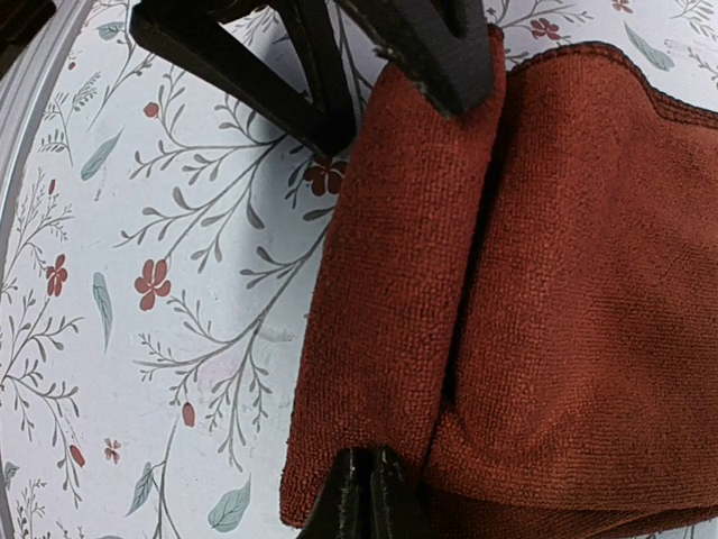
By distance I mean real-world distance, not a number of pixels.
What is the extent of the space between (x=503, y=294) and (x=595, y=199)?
0.034 m

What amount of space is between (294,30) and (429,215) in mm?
85

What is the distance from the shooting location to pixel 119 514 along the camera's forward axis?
110 mm

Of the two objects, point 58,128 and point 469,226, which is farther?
point 58,128

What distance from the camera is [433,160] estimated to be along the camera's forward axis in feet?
0.260

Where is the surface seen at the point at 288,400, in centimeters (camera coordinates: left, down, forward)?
(2.2, 4.0, 10.8)

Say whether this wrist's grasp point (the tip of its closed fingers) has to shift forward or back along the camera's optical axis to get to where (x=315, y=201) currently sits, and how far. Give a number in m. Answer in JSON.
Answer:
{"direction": "forward", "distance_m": 0.025}

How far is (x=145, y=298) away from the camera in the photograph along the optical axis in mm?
123

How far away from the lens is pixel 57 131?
0.153m

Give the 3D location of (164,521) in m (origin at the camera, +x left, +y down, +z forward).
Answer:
(0.073, 0.094, 0.107)

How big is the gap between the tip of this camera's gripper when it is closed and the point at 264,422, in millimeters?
35

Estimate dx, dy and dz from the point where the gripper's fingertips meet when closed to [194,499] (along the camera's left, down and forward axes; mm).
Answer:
(59, 28, 14)

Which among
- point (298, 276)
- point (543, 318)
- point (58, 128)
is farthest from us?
point (58, 128)

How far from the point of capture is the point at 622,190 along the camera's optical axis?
0.092m

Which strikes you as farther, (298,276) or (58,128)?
(58,128)

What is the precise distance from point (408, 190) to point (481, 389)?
0.155 ft

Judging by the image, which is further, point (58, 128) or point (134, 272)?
point (58, 128)

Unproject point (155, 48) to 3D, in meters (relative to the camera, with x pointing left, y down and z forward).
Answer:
(0.062, -0.065, 0.090)

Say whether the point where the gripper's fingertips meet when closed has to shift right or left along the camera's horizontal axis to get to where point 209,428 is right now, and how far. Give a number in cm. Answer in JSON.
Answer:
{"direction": "left", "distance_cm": 5.1}

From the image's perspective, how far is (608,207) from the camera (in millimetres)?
88

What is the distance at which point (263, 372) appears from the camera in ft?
0.365

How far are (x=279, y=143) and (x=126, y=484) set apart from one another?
0.142m

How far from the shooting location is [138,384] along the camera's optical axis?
118mm

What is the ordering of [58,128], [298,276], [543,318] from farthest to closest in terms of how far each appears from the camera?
1. [58,128]
2. [298,276]
3. [543,318]

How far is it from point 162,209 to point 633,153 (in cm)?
16.2

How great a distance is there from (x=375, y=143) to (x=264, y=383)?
0.076 m

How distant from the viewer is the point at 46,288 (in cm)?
13.5
